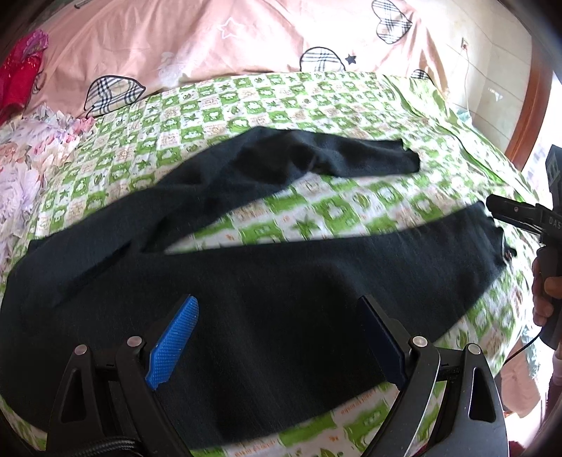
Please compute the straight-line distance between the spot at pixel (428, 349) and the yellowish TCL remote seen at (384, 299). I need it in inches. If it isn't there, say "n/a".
n/a
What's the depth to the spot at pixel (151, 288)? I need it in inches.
5.8 inches
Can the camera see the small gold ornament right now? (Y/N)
N
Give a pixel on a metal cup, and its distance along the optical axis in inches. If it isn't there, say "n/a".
n/a
